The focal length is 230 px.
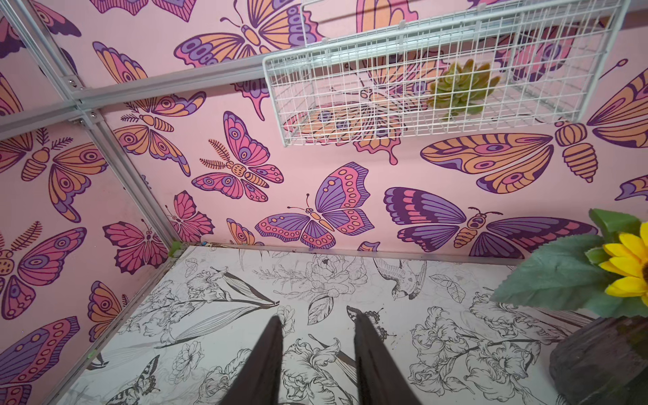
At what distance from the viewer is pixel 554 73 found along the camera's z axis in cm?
31.7

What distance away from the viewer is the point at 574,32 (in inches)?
11.49

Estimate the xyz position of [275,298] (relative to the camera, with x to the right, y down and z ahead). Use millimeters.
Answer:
(-92, 199, 487)

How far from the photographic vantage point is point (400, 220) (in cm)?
50.3

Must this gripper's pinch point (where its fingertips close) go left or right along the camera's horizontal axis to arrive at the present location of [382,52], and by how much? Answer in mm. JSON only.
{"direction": "right", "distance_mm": 86}

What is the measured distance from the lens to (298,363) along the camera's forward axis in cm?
38.3

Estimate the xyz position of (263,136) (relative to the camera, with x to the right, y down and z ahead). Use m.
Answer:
(-0.113, -0.120, 0.465)

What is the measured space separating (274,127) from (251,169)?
0.117 m

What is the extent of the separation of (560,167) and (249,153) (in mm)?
566

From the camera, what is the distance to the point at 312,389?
352 millimetres

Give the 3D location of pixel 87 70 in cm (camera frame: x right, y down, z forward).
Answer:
(-47.2, -24.5, 46.5)

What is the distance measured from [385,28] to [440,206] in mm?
322

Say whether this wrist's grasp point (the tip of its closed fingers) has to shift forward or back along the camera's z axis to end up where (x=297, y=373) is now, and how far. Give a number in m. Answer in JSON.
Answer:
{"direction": "forward", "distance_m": 0.276}

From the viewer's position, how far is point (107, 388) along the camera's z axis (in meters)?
0.401

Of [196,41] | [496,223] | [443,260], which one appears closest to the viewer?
[196,41]

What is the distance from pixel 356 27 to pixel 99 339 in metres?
0.797

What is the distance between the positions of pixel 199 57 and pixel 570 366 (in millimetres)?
698

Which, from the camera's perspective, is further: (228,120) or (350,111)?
(228,120)

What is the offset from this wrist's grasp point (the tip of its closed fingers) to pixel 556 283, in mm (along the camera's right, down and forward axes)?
(219, 22, 114)

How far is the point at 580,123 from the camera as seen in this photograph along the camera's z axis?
1.120ft

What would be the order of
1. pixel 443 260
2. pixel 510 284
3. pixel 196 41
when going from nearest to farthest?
pixel 510 284, pixel 196 41, pixel 443 260

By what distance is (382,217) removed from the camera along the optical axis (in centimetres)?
50.9

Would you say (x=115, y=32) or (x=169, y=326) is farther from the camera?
(x=169, y=326)

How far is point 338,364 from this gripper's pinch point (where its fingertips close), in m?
0.343

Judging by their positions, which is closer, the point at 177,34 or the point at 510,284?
the point at 510,284

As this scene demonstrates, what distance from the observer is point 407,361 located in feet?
1.178

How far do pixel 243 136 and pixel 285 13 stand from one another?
0.218m
